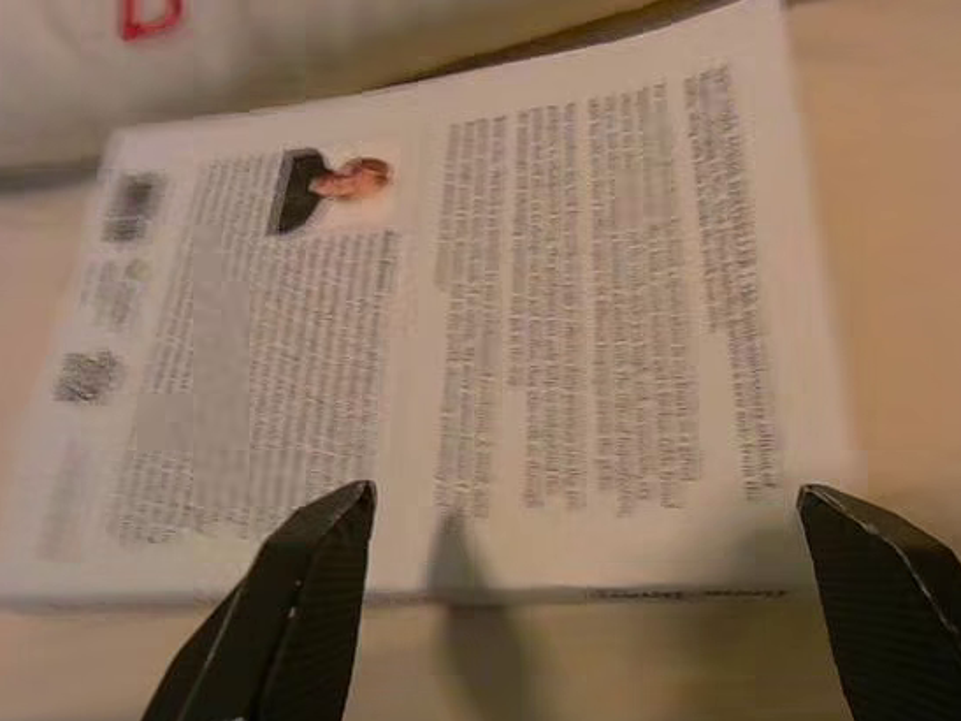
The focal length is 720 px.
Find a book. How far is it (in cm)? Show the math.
Position in the image: (520, 294)
Edge pixels: (28, 421), (827, 285)
Apparent size = √((827 - 28)² + (421 - 285)²) = 810 px
True size ≈ 19.5 cm
Distance from the camera = focal length × true size / apparent size = 720 × 19.5 / 810 = 17.3 cm
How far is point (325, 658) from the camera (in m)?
0.084
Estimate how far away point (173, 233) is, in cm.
19.9
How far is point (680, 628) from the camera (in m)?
0.137
